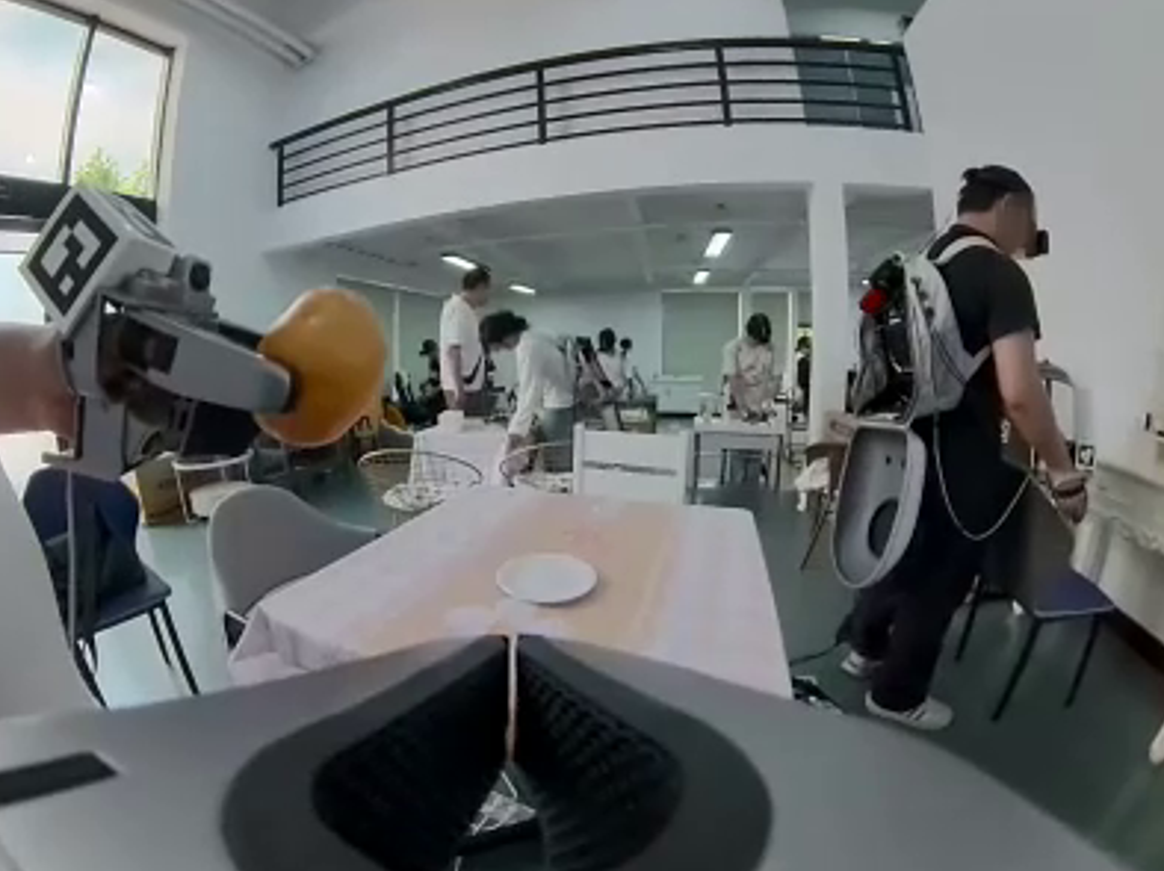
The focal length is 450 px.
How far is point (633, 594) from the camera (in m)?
0.632
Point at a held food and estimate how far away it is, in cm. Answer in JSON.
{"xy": [326, 361], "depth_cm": 20.8}
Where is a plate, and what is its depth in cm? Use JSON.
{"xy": [545, 577], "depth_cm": 67.7}
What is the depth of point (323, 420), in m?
0.218
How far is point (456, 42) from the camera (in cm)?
353.2
